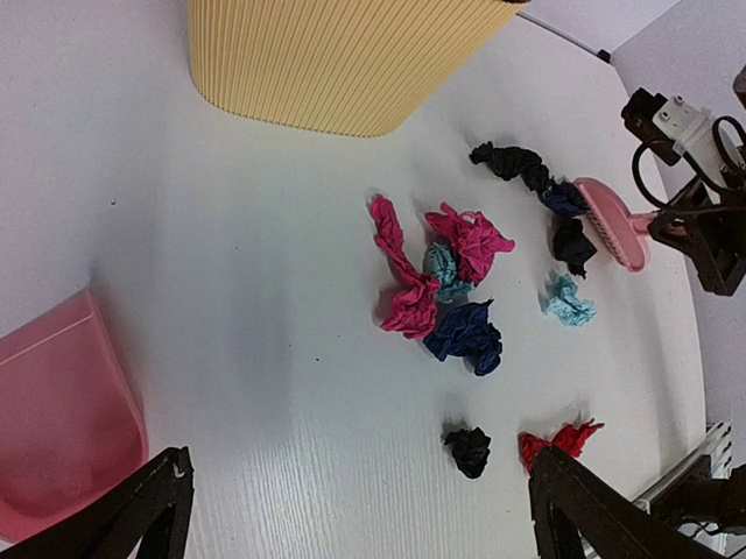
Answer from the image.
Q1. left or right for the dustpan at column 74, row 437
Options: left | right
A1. left

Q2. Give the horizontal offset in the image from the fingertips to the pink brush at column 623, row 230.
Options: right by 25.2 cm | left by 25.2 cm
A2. right by 25.2 cm

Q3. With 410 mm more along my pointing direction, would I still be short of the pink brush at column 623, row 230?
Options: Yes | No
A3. No

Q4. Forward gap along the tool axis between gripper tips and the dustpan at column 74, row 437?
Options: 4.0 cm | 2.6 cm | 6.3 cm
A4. 6.3 cm

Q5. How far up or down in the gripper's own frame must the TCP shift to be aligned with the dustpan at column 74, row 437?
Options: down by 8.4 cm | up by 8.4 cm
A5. down by 8.4 cm

